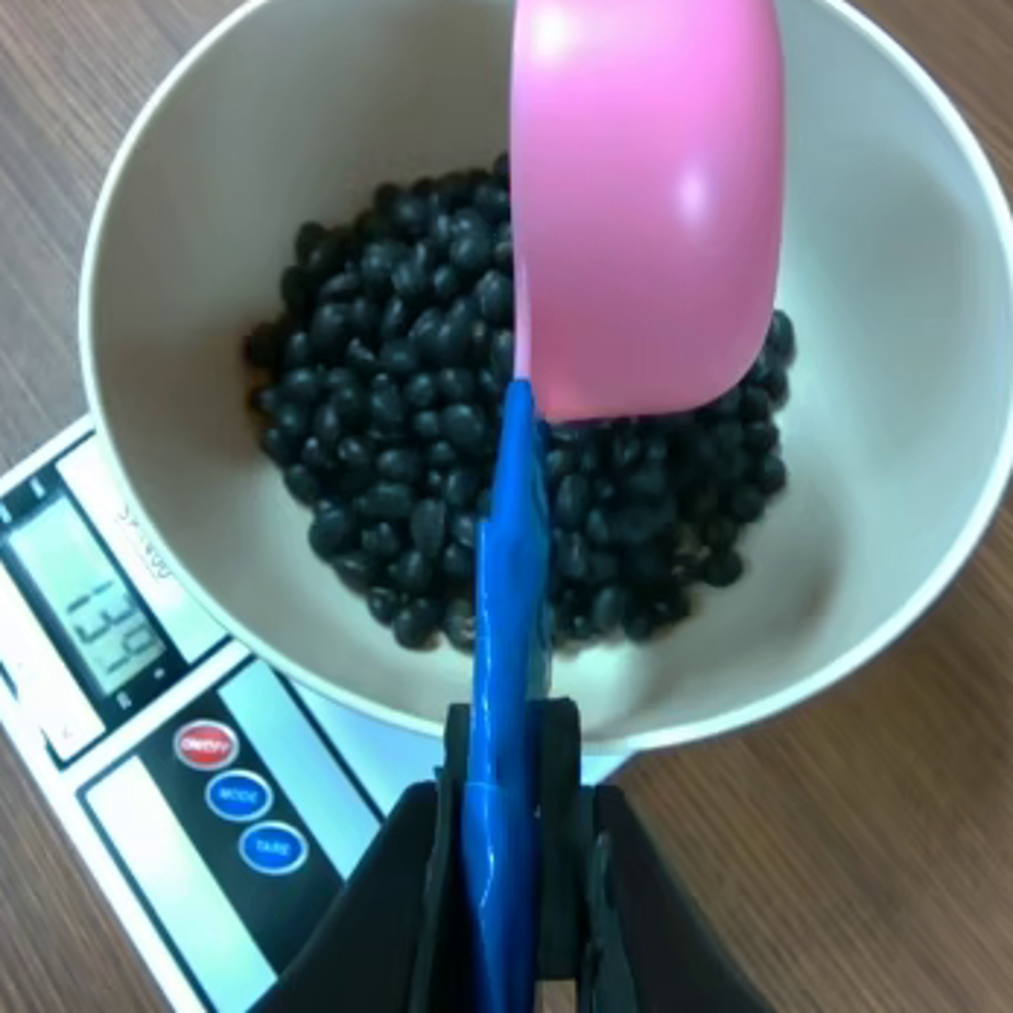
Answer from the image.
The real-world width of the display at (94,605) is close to 0.7 inches.
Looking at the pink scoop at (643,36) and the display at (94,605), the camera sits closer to the pink scoop.
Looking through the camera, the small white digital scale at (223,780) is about 8.6 inches away.
